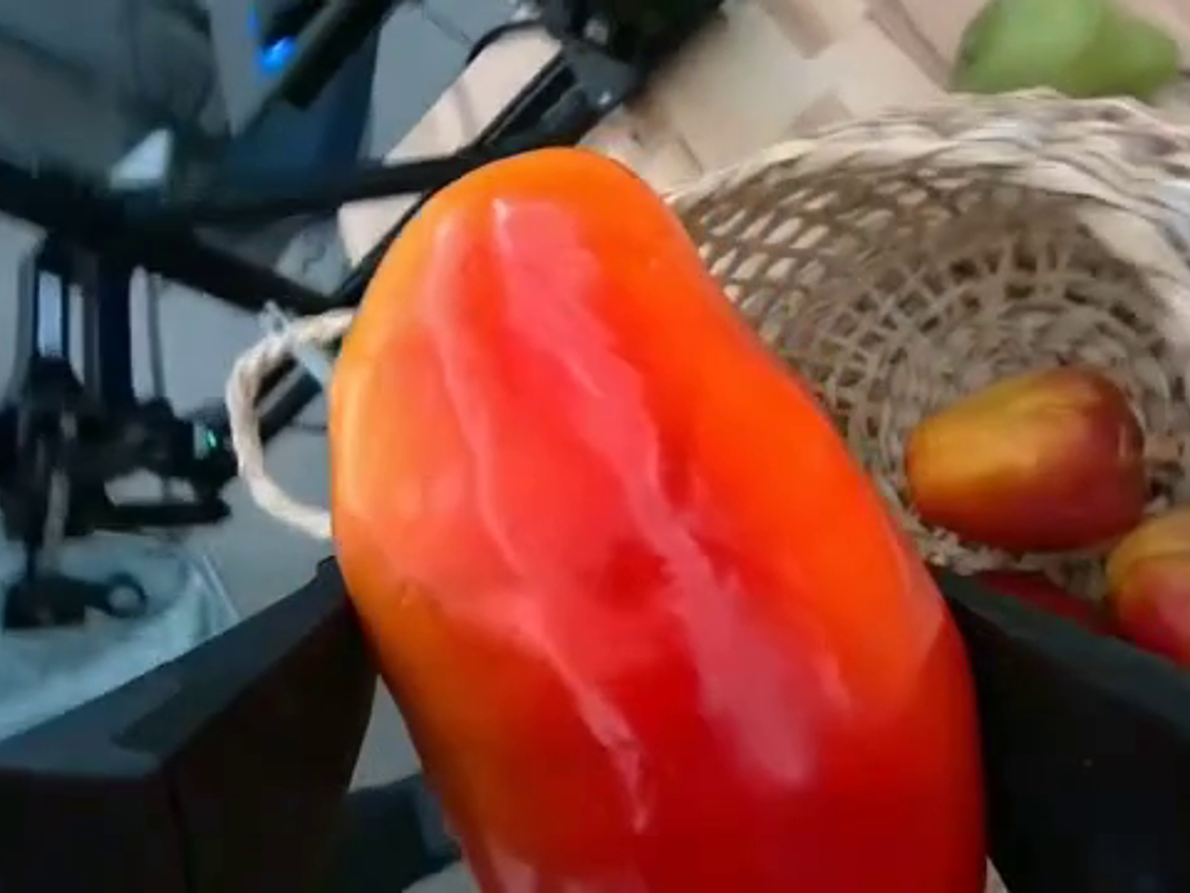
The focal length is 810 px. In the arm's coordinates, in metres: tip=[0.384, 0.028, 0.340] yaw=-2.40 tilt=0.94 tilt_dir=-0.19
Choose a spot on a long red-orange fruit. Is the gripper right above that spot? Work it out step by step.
Long red-orange fruit: at (630, 571)
Spot straight below the gripper: (651, 587)
Gap right in the image ≈ 0.018 m, after correcting for the viewing angle (in raw pixels, the point is left of the landing spot)
Gap up in the image ≈ -0.004 m
Image right, in the arm's axes = (cos(yaw), sin(yaw)) = (cos(-2.40), sin(-2.40)) = (-0.737, -0.675)
Image up, in the arm's axes = (-sin(yaw), cos(yaw)) = (0.675, -0.737)
Move = gap right * image right + gap up * image up = 0.018 * (-0.737, -0.675) + (-0.004) * (0.675, -0.737) = (-0.016, -0.009) m
New position = tip + move = (0.384, 0.028) + (-0.016, -0.009) = (0.368, 0.019) m
Length of the move = sqrt((-0.016)^2 + (-0.009)^2) = 0.018 m
Lined up (within 0.02 m)? 0.018 < 0.02, so yes
